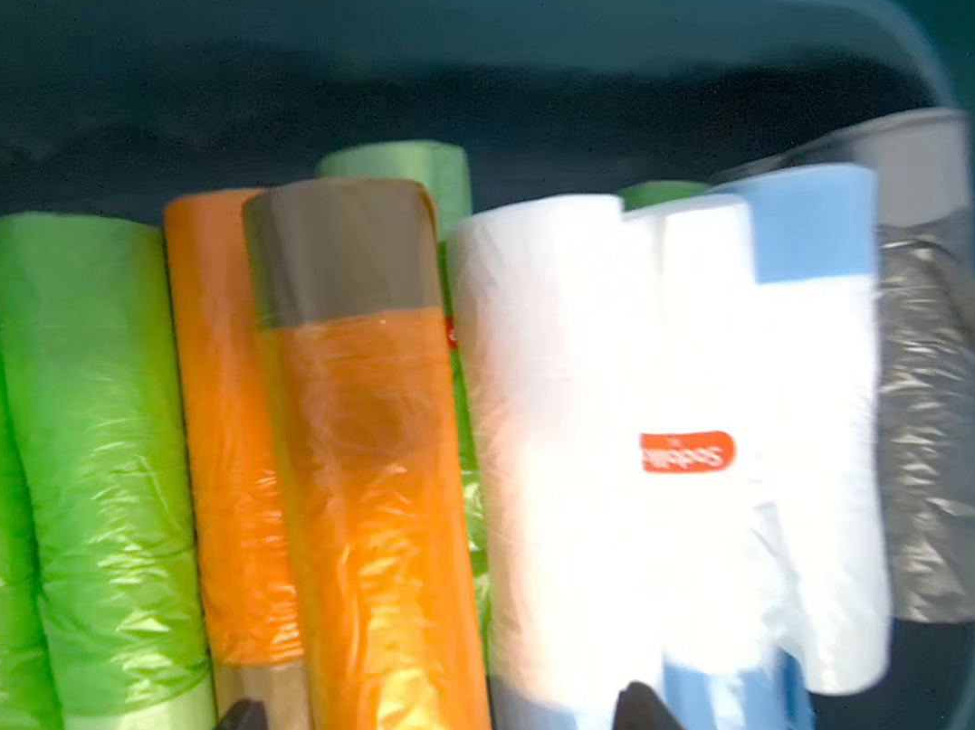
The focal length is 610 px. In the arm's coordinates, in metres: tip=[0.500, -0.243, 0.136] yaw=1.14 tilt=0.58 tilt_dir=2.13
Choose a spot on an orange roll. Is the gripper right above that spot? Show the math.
Orange roll: pixel (344, 244)
Spot straight below the gripper: (381, 626)
Gap right in the image ~ -0.007 m
Gap up in the image ~ 0.074 m
Image right, in the arm's axes = (cos(yaw), sin(yaw)) = (cos(1.14), sin(1.14)) = (0.418, 0.909)
Image up, in the arm's axes = (-sin(yaw), cos(yaw)) = (-0.909, 0.418)
Move = gap right * image right + gap up * image up = -0.007 * (0.418, 0.909) + 0.074 * (-0.909, 0.418) = (-0.070, 0.025) m
Target = tip + move = (0.500, -0.243) + (-0.070, 0.025) = (0.430, -0.218) m
Distance to move = sqrt((-0.070)**2 + 0.025**2) = 0.074 m
Lined up (within 0.02 m)? 0.074 >= 0.02, so no
